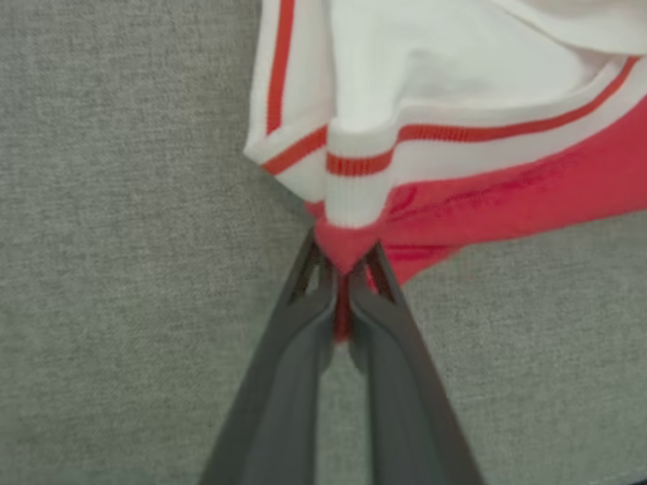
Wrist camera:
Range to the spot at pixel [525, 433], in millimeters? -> 142 mm
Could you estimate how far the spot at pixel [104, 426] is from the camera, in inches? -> 4.8 in
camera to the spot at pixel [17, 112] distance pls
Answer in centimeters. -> 11.7 cm
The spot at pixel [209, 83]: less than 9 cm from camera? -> no
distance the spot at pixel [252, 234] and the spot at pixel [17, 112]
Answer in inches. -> 2.8 in
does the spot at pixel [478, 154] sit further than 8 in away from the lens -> no
